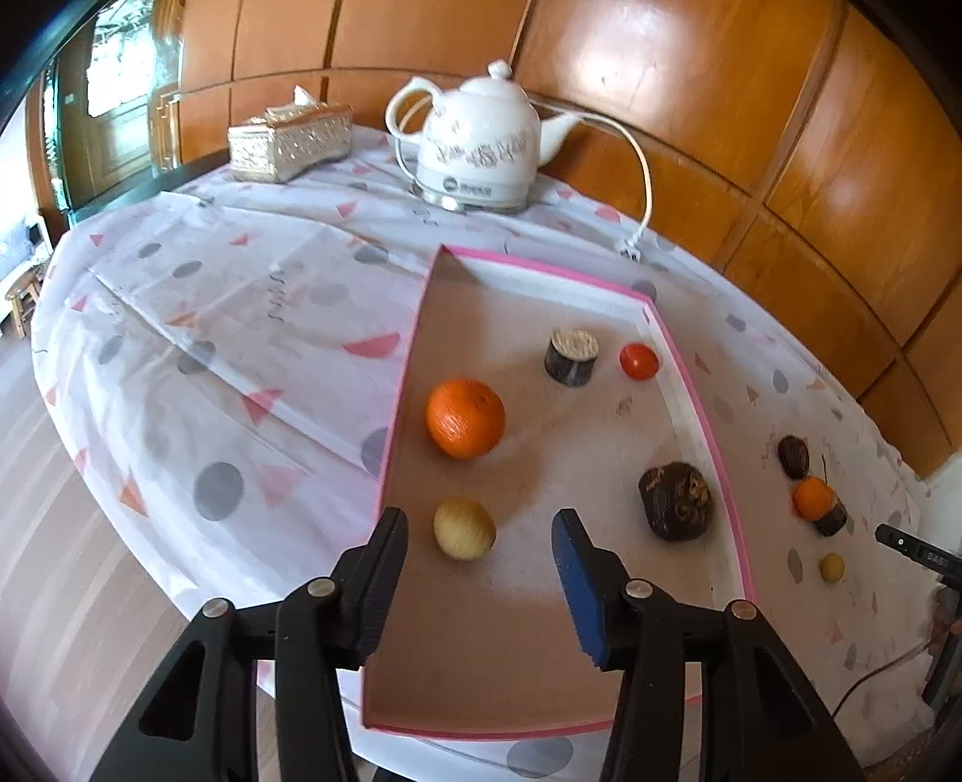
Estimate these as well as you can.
(1) Need the farther of the tissue box and the pale yellow fruit near (463,529) from the camera.
Solution: the tissue box
(2) How wide do my fingers need to spread to hold the pale yellow fruit near (463,529)?
Solution: 1.0 inches
(3) Depth-wise, the white electric kettle or the small red fruit near (638,360): which comes first?
Solution: the small red fruit
(4) what depth is the dark lumpy fruit near (676,501) at
Solution: 6.8 inches
